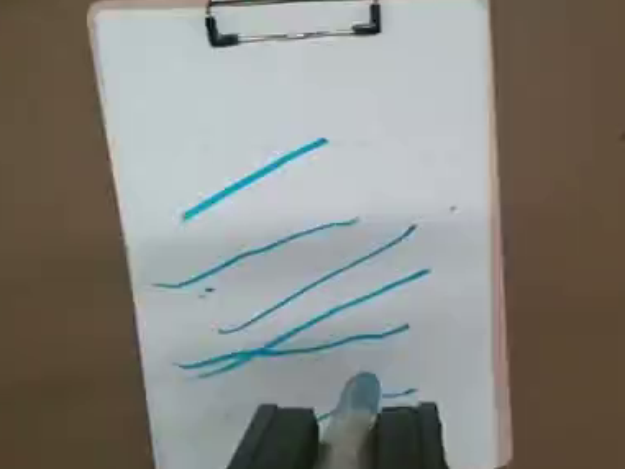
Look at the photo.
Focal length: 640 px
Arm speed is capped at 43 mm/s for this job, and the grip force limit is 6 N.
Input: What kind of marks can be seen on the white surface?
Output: It has several slanted blue lines, two of which cross.
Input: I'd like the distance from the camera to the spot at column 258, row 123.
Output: 0.365 m.
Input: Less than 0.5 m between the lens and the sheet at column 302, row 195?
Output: Yes.
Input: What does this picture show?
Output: A gripper holds a blurry object with a rounded tip over a clipboard with white paper that has blue lines drawn on it, against a brown background.
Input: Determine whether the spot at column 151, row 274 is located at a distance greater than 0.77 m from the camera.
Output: No.
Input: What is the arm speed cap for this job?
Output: The arm speed cap is 43 mm/s.
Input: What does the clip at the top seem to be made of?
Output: The clip seems to be made of metal, with dark ends.
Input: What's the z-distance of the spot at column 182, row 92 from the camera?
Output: 0.362 m.
